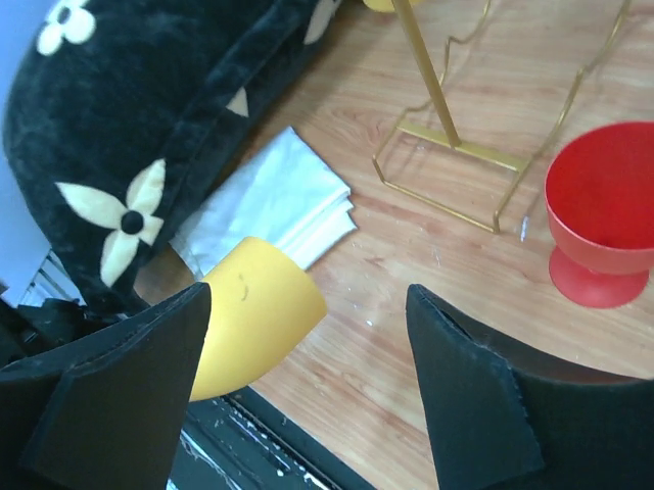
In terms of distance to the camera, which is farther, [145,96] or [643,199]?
[145,96]

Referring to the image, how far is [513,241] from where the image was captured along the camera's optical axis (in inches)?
15.62

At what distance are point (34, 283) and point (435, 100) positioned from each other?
2.693ft

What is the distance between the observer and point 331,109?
0.564 meters

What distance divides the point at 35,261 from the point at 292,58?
0.633 meters

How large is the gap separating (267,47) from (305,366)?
15.25 inches

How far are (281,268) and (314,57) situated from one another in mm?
476

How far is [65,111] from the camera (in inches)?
18.21

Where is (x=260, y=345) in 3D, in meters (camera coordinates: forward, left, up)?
(0.240, 0.039, -0.062)

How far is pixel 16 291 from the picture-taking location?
0.761m

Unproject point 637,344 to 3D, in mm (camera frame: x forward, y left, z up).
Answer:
(327, -260, -85)

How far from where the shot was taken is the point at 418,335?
133 millimetres

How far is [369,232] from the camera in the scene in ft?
1.554

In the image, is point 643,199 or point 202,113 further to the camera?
point 202,113

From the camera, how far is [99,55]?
1.494 ft

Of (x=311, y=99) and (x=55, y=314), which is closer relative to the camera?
(x=55, y=314)

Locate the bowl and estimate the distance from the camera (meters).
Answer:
(255,316), 0.239 meters

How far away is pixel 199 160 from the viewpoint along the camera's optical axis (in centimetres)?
52.5
